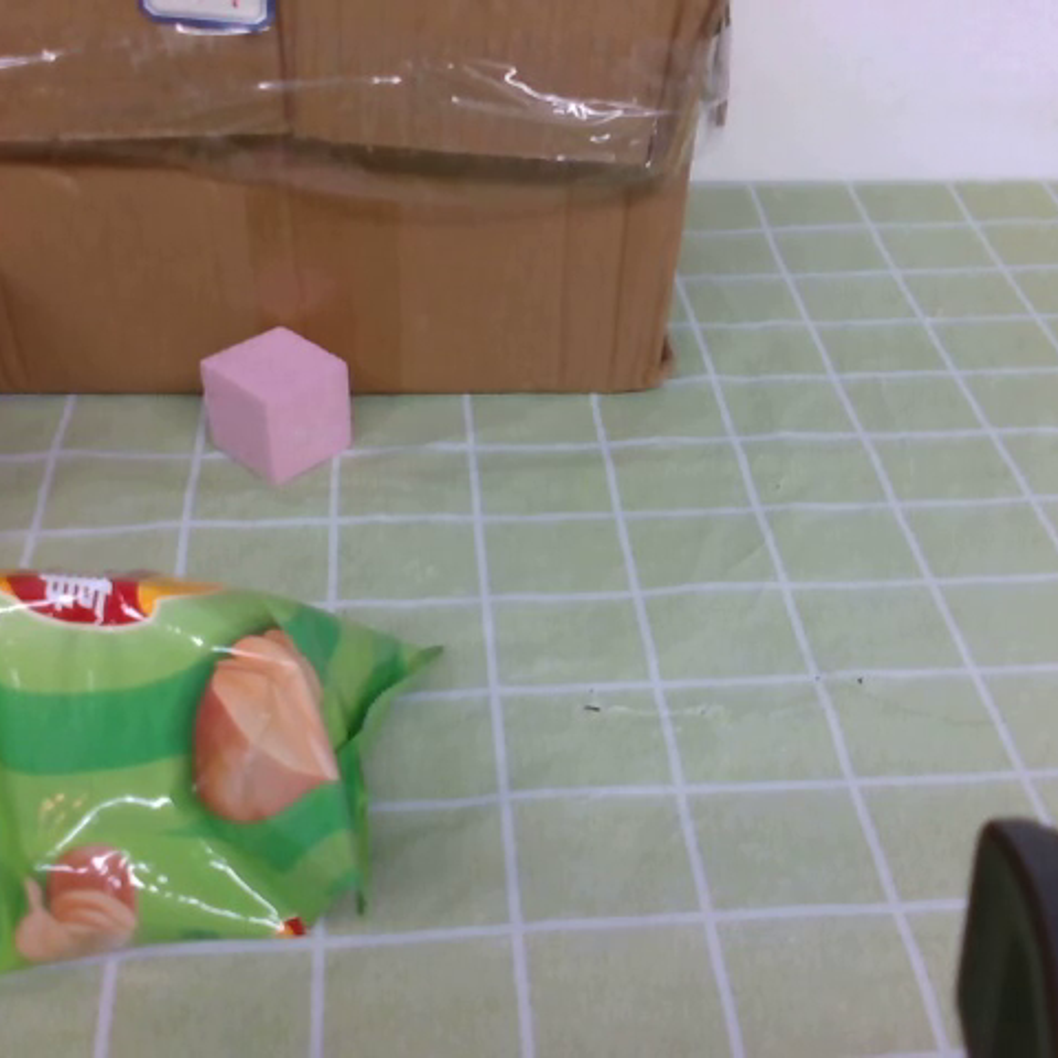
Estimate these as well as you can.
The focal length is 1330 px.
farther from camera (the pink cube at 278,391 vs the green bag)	pink cube
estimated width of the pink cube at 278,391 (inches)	2
